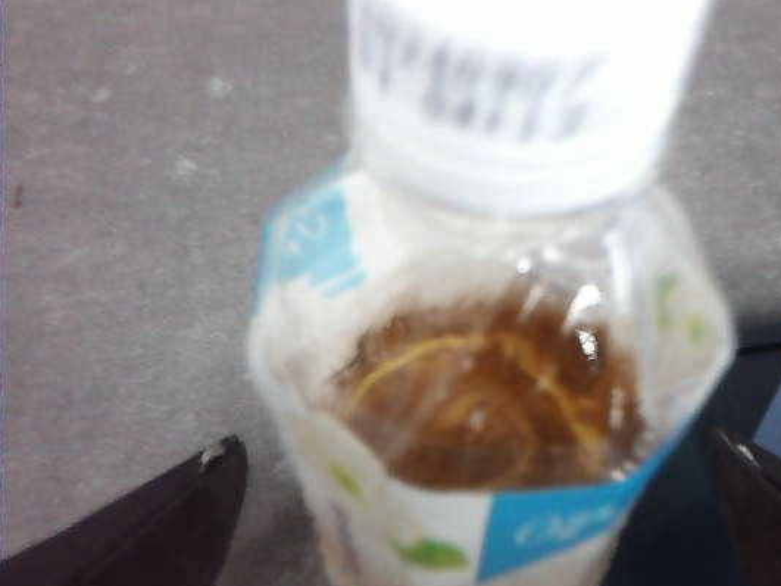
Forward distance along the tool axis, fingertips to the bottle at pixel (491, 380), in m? 0.022 meters
